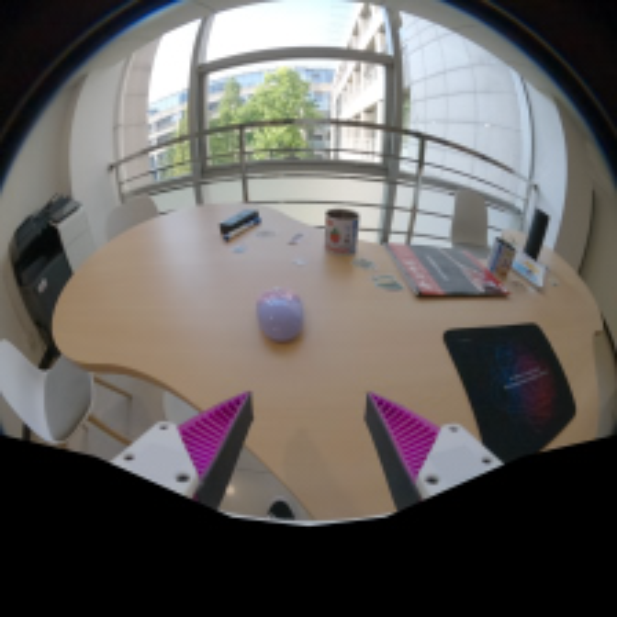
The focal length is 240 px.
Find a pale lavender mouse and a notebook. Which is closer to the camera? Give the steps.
Pale lavender mouse: at (282, 315), depth ≈ 31.2 cm
Notebook: at (436, 268), depth ≈ 47.0 cm
Compare the depths: 31.2 < 47.0
Closer: pale lavender mouse
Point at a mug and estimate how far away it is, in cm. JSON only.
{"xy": [342, 229], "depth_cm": 47.0}
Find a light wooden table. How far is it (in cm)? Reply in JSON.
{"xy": [194, 318], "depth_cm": 35.2}
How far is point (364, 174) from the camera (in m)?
1.59
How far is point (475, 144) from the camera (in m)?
1.29
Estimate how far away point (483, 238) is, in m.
1.31
